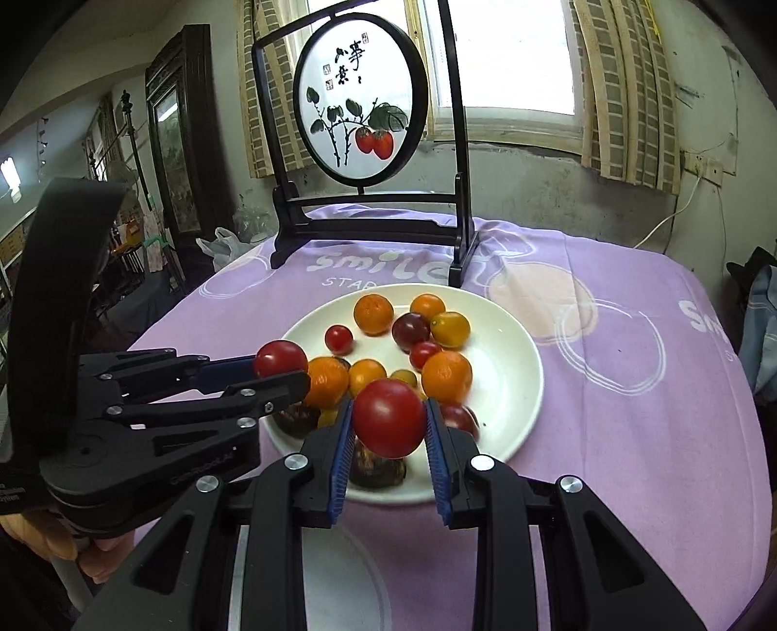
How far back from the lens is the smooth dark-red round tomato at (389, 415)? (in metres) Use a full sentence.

The range from the camera to the smooth dark-red round tomato at (389, 415) is 0.107 metres.

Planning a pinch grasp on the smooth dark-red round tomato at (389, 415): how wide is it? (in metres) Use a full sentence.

The smooth dark-red round tomato at (389, 415) measures 0.028 metres across.

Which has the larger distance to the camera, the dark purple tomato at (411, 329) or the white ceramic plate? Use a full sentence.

In terms of distance to the camera, between the dark purple tomato at (411, 329) and the white ceramic plate the larger belongs to the dark purple tomato.

